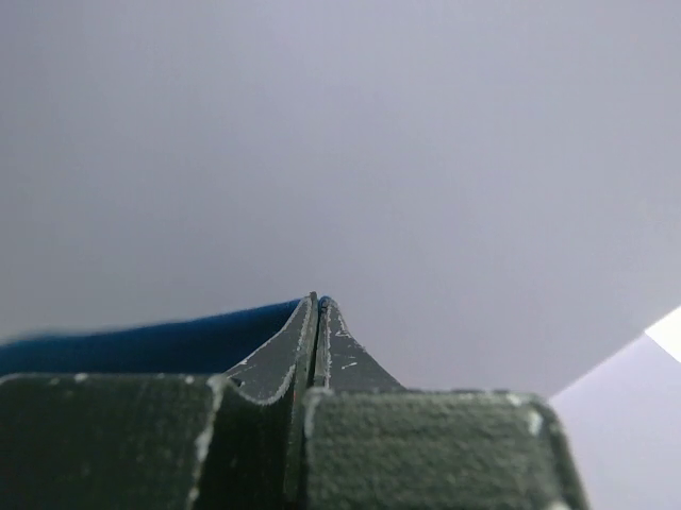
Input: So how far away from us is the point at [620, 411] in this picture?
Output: 85.7 centimetres
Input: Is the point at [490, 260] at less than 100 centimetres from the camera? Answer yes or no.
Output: yes
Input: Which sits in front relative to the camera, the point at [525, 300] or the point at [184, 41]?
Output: the point at [184, 41]
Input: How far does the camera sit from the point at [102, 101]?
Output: 41.0 centimetres
